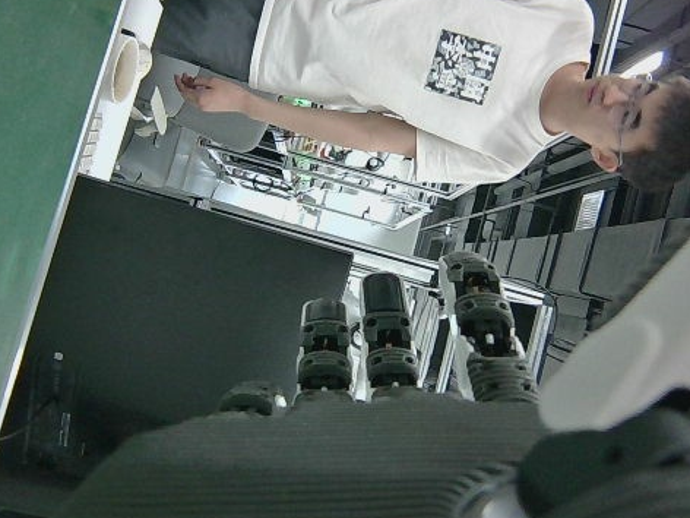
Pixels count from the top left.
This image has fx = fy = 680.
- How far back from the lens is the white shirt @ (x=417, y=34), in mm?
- 1166 mm
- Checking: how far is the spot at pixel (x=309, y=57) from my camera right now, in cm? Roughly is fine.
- 120 cm
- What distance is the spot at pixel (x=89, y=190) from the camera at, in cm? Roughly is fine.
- 63 cm
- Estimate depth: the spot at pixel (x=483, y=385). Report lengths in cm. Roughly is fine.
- 19 cm
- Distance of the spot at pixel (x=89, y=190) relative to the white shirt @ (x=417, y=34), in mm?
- 724 mm
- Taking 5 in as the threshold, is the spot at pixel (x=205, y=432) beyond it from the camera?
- No
